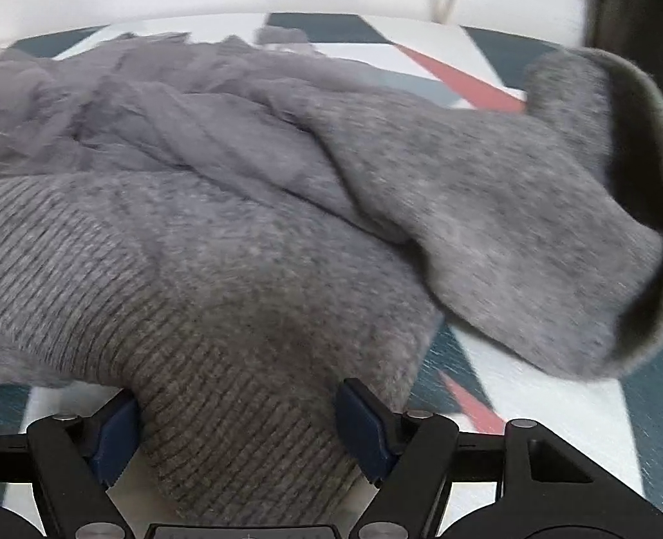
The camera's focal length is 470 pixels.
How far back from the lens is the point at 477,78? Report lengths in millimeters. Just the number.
343

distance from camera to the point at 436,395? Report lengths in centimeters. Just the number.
18

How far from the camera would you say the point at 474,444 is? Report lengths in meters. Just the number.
0.09

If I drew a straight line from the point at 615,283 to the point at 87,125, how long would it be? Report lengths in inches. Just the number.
10

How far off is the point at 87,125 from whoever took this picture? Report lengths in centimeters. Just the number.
21

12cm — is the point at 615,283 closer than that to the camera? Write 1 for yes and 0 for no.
0

